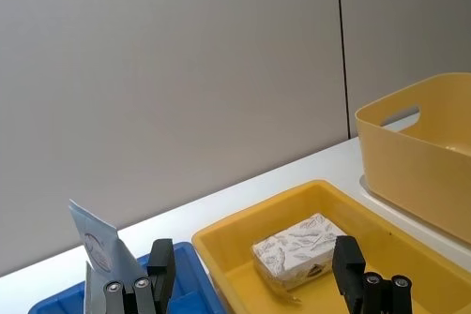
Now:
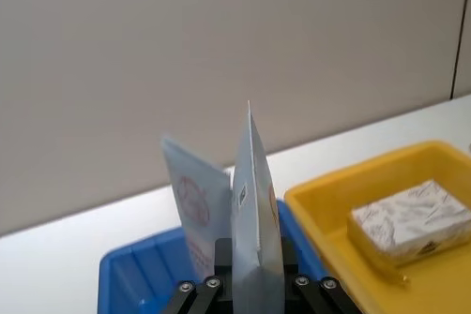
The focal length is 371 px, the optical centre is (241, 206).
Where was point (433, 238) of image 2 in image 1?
[316, 262]
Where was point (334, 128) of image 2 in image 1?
[251, 171]
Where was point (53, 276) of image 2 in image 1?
out of view
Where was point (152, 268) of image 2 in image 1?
[79, 313]
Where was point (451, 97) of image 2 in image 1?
[351, 136]
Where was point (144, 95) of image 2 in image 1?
[69, 156]
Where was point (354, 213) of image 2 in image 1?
[254, 247]
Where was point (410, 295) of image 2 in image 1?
[302, 313]
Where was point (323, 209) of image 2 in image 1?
[229, 246]
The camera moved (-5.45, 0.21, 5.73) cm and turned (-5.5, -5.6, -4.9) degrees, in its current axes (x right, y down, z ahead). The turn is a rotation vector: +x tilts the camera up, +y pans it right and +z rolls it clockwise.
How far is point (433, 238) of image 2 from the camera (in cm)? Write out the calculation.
In image 1: (316, 262)
Lens distortion: small
Without the rotation = (316, 262) rotated by (5.5, 5.6, 4.9) degrees = (350, 235)
Shift in x = 350 - 433 = -83 px
Pixels from centre = 350 - 241 = 109 px
Depth = (focal length * move right - pixels from centre * move ahead) / shift = (371 * (-5.45) - 109 * 5.73) / (-83) = (-2021.95 - 624.57) / (-83) = -2646.52 / (-83) = 31.9 cm
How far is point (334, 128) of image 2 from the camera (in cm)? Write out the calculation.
In image 1: (251, 171)
Lens distortion: small
Without the rotation = (251, 171) rotated by (5.5, 5.6, 4.9) degrees = (292, 137)
Shift in x = 292 - 334 = -42 px
Pixels from centre = 292 - 241 = 51 px
Depth = (focal length * move right - pixels from centre * move ahead) / shift = (371 * (-5.45) - 51 * 5.73) / (-42) = (-2021.95 - 292.23) / (-42) = -2314.18 / (-42) = 55.1 cm
